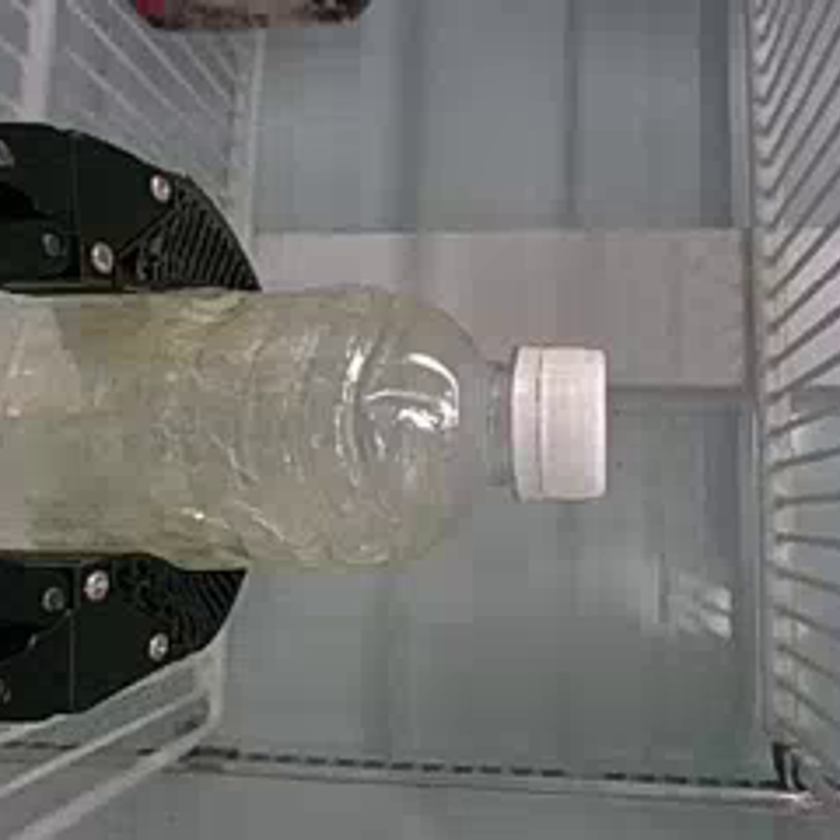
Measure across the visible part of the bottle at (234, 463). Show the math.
Physical size ≈ 5.4 cm
Edge pixels: (234, 292), (234, 565)
Size in the image = 565 − 292 = 273 px
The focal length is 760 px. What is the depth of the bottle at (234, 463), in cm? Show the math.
Depth = focal length × physical size / size in the image = 760 × 5.4 / 273 = 15.0 cm
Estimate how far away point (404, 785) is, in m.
0.343
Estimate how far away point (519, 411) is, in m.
0.151
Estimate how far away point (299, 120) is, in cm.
44.5
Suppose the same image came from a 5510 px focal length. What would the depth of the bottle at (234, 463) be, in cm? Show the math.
Depth = focal length × physical size / size in the image = 5510 × 5.4 / 273 = 109.0 cm
